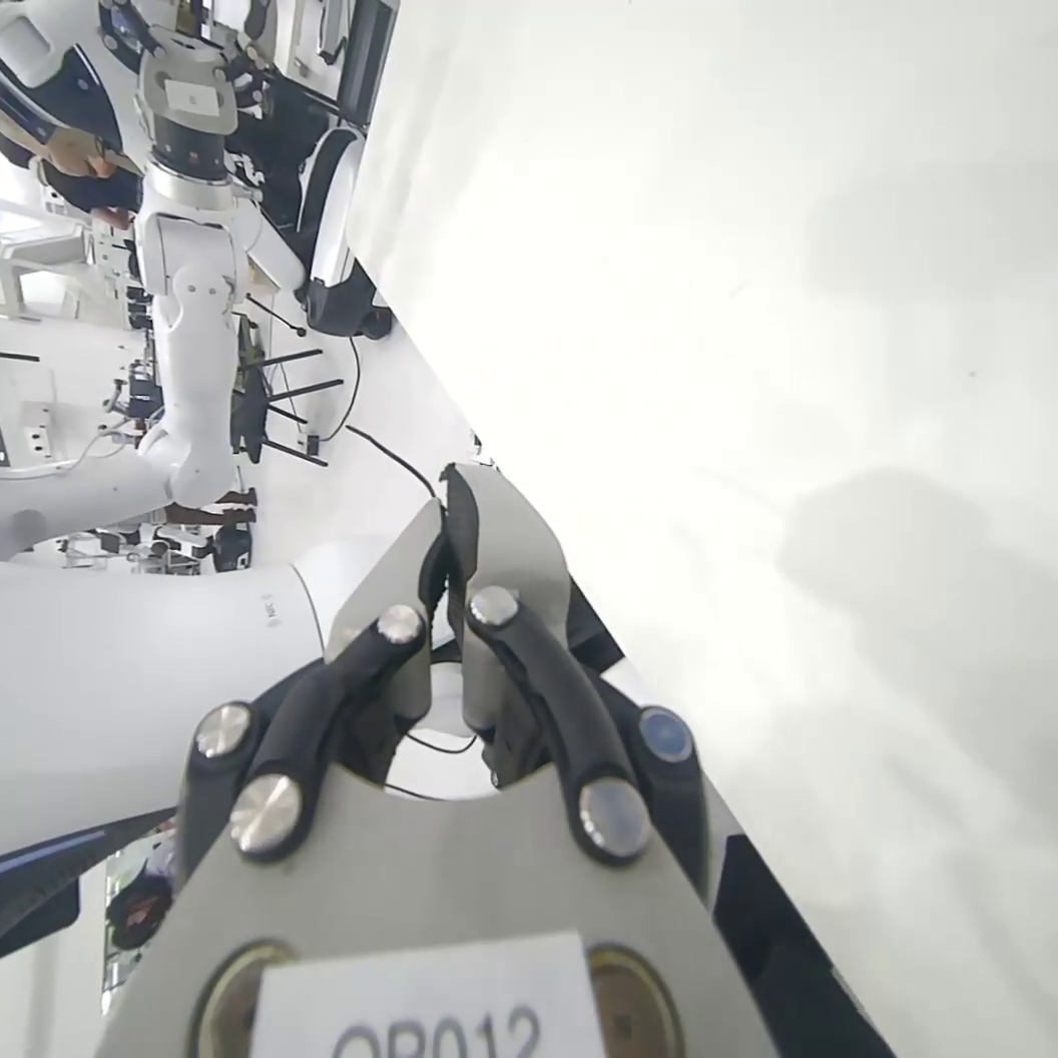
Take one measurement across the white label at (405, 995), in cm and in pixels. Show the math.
Actual span ≈ 3.2 cm
Edge pixels: (259, 995), (592, 995)
Span in pixels = 592 - 259 = 333 px
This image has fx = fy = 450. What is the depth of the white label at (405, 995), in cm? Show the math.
Depth = focal length * actual span / span in pixels = 450 * 3.2 / 333 = 4.3 cm
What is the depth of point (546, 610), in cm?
9.3
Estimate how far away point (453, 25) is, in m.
0.399
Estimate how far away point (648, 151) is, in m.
0.257
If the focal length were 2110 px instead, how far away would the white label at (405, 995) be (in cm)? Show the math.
Depth = focal length * actual span / span in pixels = 2110 * 3.2 / 333 = 20.3 cm
